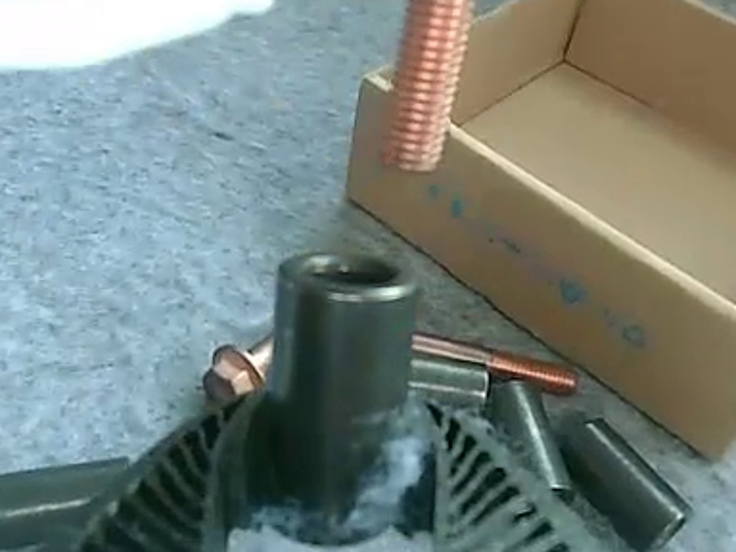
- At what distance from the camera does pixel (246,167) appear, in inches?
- About 12.3 inches.
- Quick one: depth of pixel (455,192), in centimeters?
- About 26.3 centimeters.
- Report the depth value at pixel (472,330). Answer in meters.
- About 0.274 meters.
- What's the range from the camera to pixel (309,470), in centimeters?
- About 10.6 centimeters.
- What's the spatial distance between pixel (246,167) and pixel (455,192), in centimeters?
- About 8.7 centimeters.
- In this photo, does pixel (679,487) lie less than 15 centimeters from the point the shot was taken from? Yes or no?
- No.
